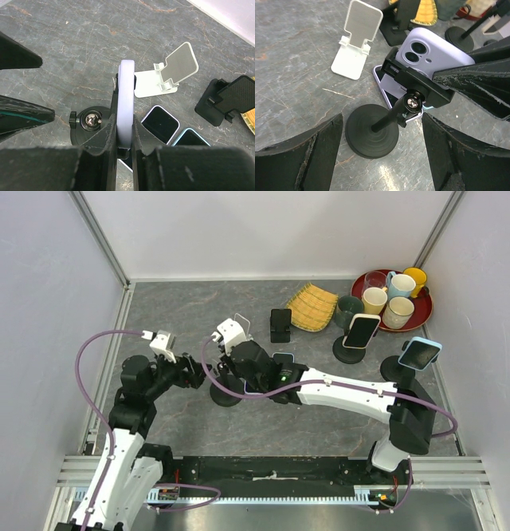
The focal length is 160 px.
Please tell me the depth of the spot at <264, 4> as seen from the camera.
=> 37.3 centimeters or so.
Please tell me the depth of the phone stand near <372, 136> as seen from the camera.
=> 32.4 centimeters or so.
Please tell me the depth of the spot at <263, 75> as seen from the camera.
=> 31.5 centimeters or so.
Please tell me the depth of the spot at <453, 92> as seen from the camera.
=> 19.0 centimeters or so.
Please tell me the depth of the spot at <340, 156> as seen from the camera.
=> 30.5 centimeters or so.
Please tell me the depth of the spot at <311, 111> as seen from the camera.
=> 31.9 centimeters or so.
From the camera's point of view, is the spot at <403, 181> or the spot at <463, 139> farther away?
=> The more distant is the spot at <403, 181>.
